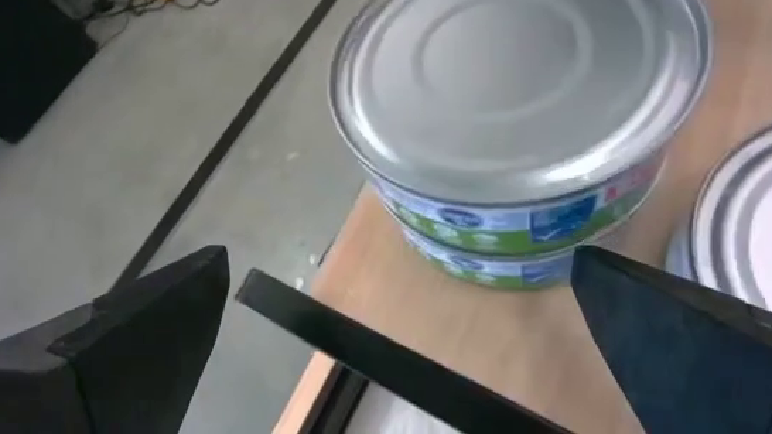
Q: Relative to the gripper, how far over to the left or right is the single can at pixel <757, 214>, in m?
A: 0.084 to the right
